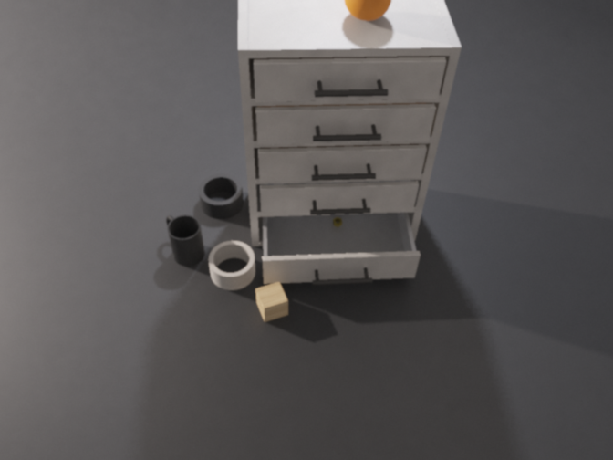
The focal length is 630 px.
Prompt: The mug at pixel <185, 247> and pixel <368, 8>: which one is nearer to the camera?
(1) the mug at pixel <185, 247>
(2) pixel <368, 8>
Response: 2

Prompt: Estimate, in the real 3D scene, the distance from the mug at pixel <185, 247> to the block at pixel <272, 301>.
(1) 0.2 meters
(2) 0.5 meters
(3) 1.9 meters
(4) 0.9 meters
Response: 1

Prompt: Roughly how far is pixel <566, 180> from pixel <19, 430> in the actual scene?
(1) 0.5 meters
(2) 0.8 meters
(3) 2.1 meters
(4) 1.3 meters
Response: 4

